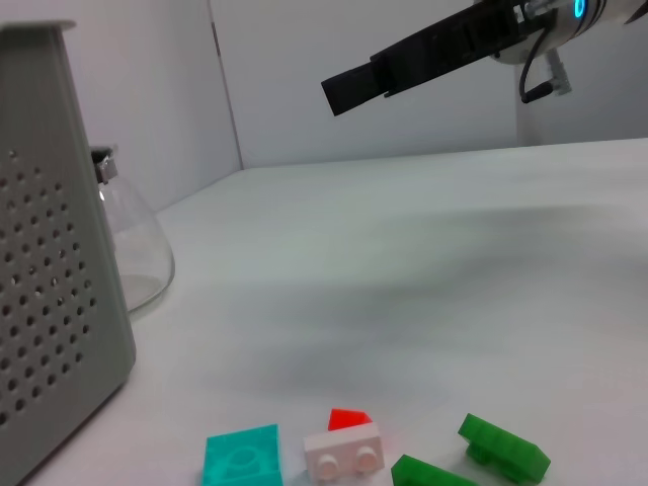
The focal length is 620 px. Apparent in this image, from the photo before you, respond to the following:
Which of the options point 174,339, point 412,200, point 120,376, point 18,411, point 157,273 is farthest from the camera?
point 412,200

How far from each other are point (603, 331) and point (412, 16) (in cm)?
54.7

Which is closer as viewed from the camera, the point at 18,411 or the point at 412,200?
the point at 18,411

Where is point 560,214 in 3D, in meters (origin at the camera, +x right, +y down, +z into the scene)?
(0.198, -0.027, 0.508)

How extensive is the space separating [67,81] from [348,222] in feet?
1.047

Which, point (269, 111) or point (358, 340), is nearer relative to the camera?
point (358, 340)

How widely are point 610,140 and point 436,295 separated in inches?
18.49

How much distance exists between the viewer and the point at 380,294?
0.417 m

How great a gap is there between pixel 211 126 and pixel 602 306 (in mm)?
620

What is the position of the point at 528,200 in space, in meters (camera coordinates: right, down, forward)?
(0.187, -0.041, 0.553)

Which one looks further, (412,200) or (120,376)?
(412,200)

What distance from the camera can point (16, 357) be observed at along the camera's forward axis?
272mm

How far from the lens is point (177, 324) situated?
1.395 feet

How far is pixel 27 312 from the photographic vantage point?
0.279 m

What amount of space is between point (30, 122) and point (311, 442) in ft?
0.621

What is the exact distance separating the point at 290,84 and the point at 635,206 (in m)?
0.496

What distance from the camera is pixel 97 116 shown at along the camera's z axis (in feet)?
2.170

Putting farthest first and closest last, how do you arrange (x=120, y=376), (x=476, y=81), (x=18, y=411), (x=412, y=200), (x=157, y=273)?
(x=476, y=81), (x=412, y=200), (x=157, y=273), (x=120, y=376), (x=18, y=411)

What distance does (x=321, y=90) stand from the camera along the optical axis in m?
0.838

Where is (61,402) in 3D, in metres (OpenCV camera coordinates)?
(-0.122, 0.074, 0.297)

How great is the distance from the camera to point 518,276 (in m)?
0.407

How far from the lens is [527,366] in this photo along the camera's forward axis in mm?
309

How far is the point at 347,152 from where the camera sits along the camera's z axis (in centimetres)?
85.6
